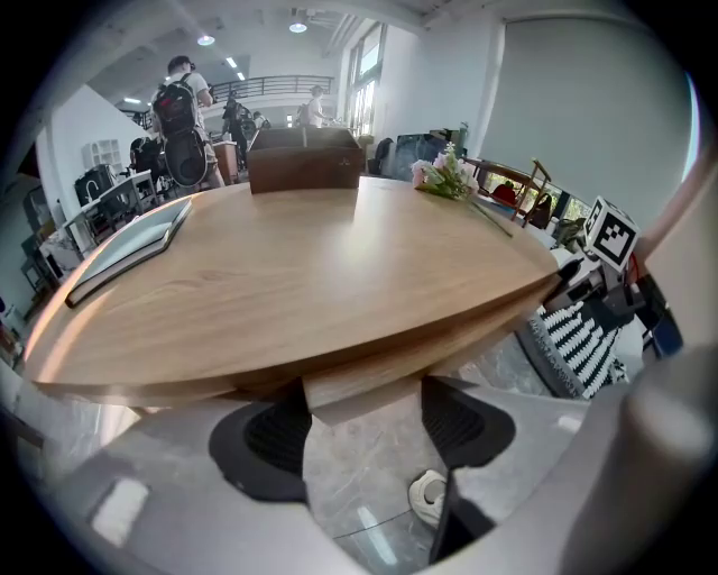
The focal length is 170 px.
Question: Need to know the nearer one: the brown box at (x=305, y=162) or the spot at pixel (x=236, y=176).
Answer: the brown box at (x=305, y=162)

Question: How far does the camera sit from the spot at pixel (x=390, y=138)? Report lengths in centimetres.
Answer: I'd say 199.7 cm.

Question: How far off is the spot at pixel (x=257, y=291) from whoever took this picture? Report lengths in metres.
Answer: Depth: 0.074 m.

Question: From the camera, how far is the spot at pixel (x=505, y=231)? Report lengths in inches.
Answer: Around 8.3 in.

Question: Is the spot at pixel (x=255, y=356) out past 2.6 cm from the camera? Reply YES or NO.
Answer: YES

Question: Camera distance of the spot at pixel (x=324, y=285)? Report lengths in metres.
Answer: Maybe 0.082 m.

